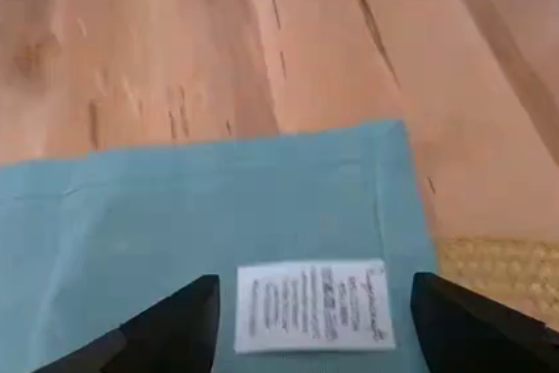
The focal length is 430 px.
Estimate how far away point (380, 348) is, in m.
0.107
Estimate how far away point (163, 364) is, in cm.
6.6
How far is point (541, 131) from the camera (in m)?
0.134
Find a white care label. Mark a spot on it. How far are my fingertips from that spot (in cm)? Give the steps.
Where the fingertips would meet: pixel (319, 296), depth: about 11.0 cm
White care label: pixel (315, 305), depth: about 11.4 cm
Ahead = object depth - fingertip depth = 11.4 - 11.0 = 0.4 cm
Right of the fingertips: about -0.1 cm
Down from the fingertips: about 0.3 cm
Straight-line distance = sqrt(ahead^2 + right^2 + down^2) = sqrt(0.4^2 + (-0.1)^2 + 0.3^2) = 0.5 cm
